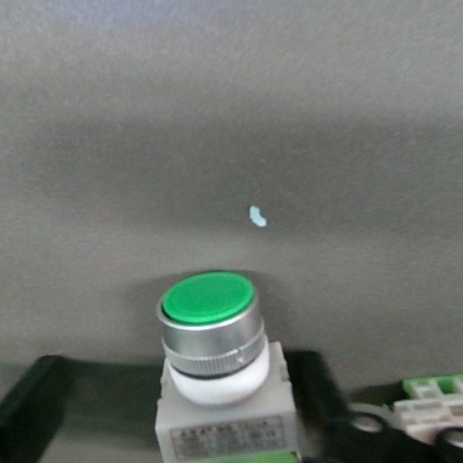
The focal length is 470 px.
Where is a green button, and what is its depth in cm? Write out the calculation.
Position in the image: (209, 298)
Endpoints: (163, 298), (253, 298)
Apparent size = 253 - 163 = 90 px
Actual size: about 2.4 cm
Depth = focal length * actual size / apparent size = 470 * 2.4 / 90 = 12.5 cm
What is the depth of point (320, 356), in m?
0.147
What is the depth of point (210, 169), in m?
0.128
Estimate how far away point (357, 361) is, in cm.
14.9
